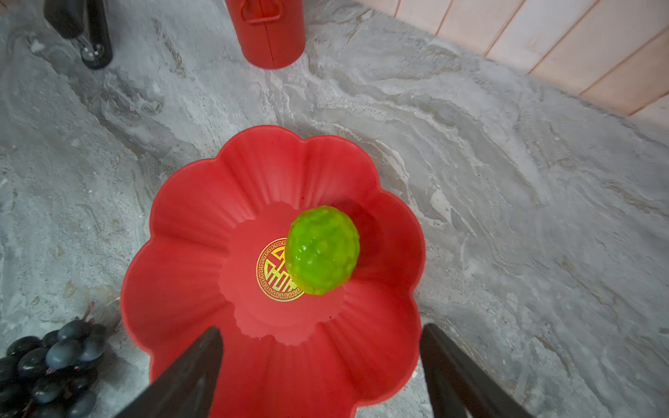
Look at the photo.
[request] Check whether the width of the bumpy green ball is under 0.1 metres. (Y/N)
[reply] Y.
